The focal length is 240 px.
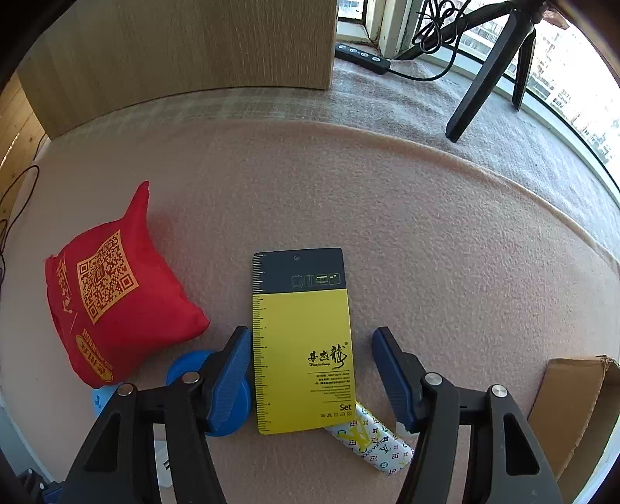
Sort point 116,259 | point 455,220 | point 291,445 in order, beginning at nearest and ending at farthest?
point 116,259, point 291,445, point 455,220

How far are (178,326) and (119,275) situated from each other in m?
0.039

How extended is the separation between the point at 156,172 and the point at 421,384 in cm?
21.5

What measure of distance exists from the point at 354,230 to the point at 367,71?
0.608ft

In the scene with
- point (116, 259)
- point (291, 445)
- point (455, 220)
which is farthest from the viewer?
point (455, 220)

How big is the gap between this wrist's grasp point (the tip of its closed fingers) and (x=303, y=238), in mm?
55

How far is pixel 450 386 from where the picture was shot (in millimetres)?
67

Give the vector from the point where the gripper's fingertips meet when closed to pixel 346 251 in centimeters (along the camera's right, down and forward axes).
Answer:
(1.8, -4.7, 0.3)

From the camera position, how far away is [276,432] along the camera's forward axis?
0.100m

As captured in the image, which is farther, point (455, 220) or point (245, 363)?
point (455, 220)

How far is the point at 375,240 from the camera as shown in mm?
134

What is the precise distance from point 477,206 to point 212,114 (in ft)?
0.739

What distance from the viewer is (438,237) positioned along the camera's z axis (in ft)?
0.439

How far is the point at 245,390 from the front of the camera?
0.106 meters

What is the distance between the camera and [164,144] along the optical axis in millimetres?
157

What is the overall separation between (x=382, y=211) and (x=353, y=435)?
128 mm

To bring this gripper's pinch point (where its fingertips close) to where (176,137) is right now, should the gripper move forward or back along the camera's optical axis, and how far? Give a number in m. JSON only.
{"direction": "forward", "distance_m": 0.028}

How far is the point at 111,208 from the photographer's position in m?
0.145

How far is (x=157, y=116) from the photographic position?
0.551ft

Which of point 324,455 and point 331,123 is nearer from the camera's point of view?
point 324,455

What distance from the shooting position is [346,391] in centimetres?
10.4

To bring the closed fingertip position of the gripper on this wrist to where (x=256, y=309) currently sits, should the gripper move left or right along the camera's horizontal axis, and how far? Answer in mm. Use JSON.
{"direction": "left", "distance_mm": 30}

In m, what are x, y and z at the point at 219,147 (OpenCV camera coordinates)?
(-0.068, -0.090, 0.151)

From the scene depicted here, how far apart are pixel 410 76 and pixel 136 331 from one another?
11.94 inches

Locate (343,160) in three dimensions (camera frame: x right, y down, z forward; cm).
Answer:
(2.2, -7.2, 14.6)

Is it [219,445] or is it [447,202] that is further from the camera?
[447,202]

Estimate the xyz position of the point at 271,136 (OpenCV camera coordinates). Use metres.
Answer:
(-0.029, -0.095, 0.151)
